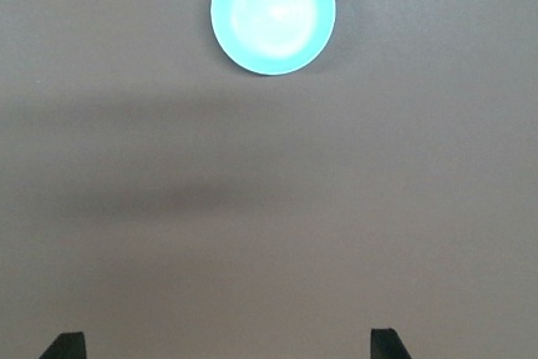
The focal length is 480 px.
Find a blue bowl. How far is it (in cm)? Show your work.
Position in the image: (273, 9)
Opposite edges: (209, 10), (336, 10)
Size in the image = 336 - 209 = 127 px
Physical size ≈ 12.6 cm
Depth = focal length · physical size / size in the image = 480 · 12.6 / 127 = 47.6 cm
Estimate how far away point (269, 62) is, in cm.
50.1
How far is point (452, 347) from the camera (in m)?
0.58
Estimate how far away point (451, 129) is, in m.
0.52
